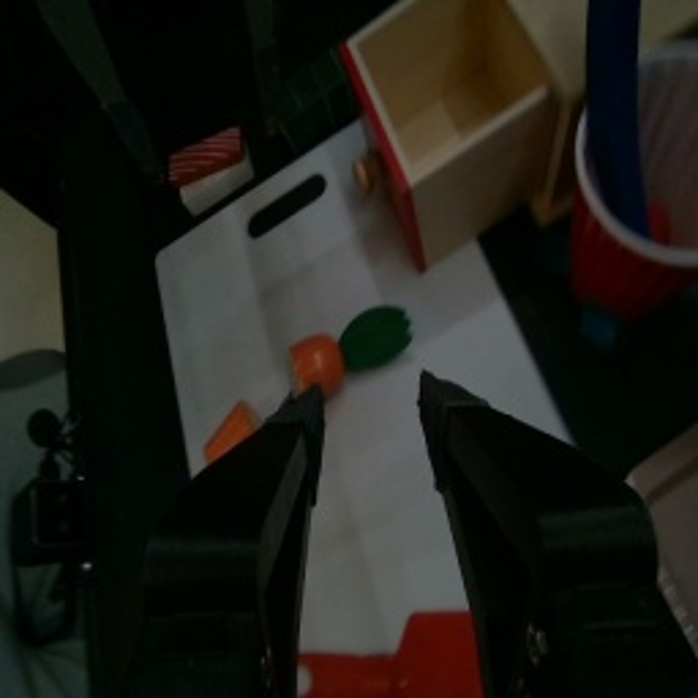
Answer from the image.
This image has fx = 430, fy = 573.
the blue stick located at (614, 55) depth value - 8.1 in
viewer distance to the surface at (603, 113) - 8.5 in
camera distance the surface at (543, 263) minus the surface at (680, 492) - 2.5 in
foreground pick, the surface at (355, 304) vs the surface at (124, 197) - The surface at (355, 304)
which nearer the surface at (42, 617) or the surface at (91, 391) - The surface at (42, 617)
